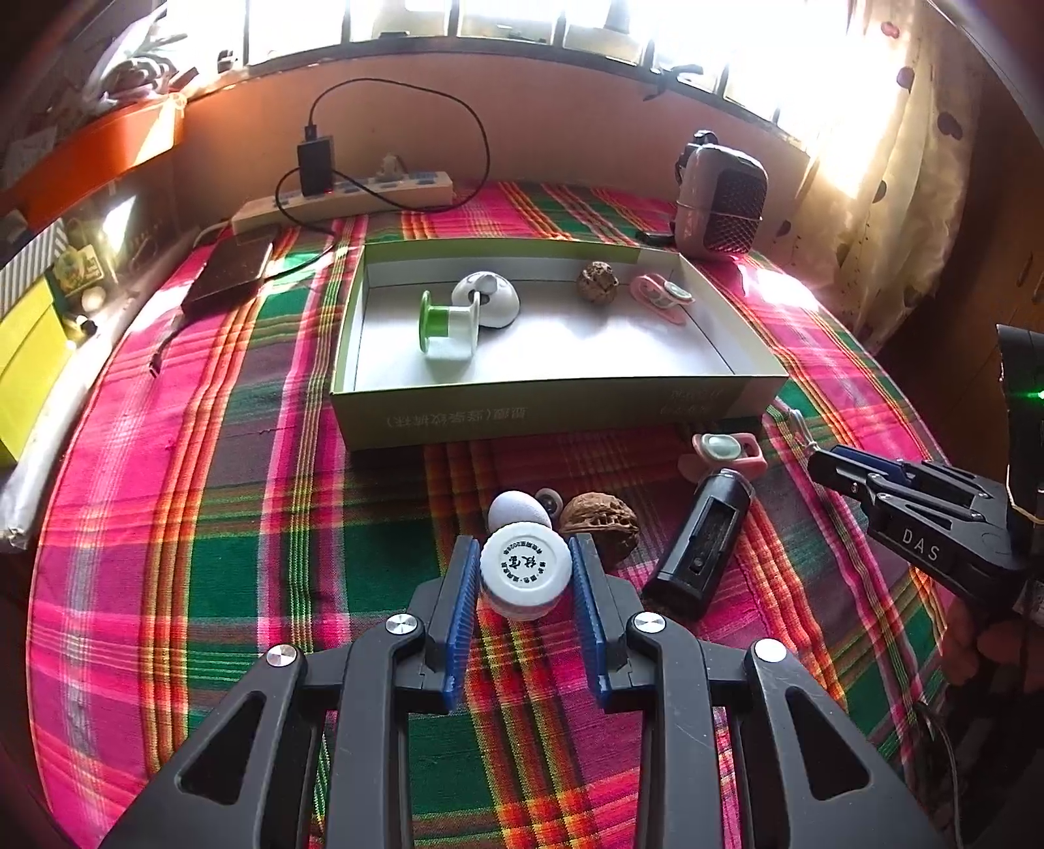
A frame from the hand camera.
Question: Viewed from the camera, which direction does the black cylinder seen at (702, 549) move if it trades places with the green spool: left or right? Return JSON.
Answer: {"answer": "left"}

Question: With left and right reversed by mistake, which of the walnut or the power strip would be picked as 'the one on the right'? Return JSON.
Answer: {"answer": "the power strip"}

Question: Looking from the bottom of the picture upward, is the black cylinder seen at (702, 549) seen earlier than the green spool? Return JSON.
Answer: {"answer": "yes"}

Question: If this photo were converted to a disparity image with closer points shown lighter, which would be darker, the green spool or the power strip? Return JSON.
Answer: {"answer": "the power strip"}

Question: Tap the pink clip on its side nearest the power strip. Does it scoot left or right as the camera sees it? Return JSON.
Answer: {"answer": "right"}

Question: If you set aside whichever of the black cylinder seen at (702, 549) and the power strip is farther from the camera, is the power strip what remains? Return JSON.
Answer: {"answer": "no"}

